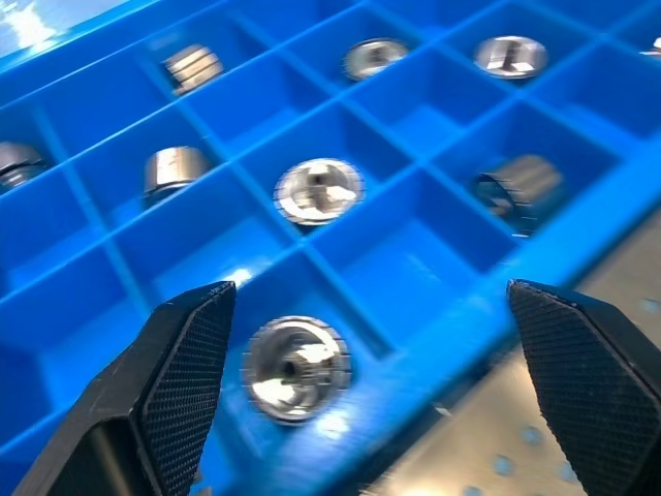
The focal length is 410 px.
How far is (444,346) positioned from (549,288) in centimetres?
2.8

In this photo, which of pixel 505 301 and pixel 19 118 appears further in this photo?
pixel 19 118

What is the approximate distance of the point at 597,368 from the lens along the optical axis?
0.07m

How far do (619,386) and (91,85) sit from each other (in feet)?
0.73

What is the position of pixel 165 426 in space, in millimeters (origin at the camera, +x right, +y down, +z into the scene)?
(-25, 28, 63)

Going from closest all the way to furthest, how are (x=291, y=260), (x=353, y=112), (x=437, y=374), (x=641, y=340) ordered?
(x=641, y=340) → (x=437, y=374) → (x=291, y=260) → (x=353, y=112)

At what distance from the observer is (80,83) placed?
18.7 centimetres

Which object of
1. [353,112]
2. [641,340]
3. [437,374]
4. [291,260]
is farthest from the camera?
[353,112]

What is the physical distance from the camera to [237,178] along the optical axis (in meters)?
0.16

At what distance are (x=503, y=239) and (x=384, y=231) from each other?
4.6cm

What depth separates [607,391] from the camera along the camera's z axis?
6.7 cm

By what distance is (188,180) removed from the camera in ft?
0.53

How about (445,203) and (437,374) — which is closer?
(437,374)

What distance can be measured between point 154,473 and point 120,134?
14.7cm

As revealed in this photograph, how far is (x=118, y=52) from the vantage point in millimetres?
189

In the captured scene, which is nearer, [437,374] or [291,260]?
[437,374]

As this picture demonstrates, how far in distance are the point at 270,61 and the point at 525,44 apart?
11.8cm

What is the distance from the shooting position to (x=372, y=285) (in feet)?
0.54

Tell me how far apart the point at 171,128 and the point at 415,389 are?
0.486 feet

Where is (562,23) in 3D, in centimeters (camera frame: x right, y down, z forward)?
(10.5, -9.9, 17.8)

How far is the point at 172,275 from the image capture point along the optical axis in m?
0.17

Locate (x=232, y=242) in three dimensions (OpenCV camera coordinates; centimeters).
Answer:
(-4.0, -0.2, 17.9)

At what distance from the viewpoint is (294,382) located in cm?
13.3
